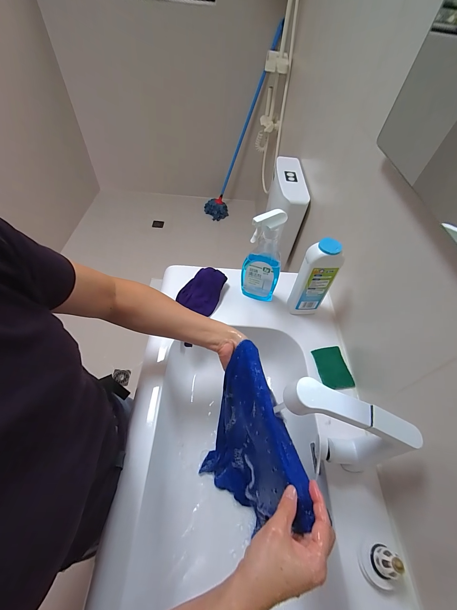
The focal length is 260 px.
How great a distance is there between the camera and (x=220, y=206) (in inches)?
89.43

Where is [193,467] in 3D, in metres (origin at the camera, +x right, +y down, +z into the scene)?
(-0.077, 0.362, 0.577)

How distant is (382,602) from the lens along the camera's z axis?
1.297ft

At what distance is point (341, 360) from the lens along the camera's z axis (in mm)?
620

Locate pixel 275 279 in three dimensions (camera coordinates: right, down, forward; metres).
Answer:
(0.119, -0.066, 0.657)

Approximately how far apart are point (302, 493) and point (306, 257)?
42.6cm

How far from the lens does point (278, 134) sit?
160.3cm

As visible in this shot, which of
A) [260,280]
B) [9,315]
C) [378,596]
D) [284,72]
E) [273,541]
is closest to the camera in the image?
[9,315]

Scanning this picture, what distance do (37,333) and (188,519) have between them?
497 millimetres

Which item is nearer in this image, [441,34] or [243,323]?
[243,323]

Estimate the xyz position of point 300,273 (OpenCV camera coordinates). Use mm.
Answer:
(170, -74, 612)

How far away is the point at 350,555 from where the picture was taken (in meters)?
0.408

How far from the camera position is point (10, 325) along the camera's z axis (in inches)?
9.10

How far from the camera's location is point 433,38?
153.1cm

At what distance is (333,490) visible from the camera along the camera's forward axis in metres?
0.463

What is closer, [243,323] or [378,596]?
[378,596]

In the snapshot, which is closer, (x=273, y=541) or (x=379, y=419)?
(x=273, y=541)

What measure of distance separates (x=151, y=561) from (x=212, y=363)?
0.410m

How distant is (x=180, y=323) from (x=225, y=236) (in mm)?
1960

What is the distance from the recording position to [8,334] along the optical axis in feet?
0.747

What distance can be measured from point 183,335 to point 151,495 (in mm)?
357

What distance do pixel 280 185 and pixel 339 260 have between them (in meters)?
0.606

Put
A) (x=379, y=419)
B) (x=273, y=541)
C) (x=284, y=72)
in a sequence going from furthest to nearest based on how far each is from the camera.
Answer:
(x=284, y=72) > (x=379, y=419) > (x=273, y=541)
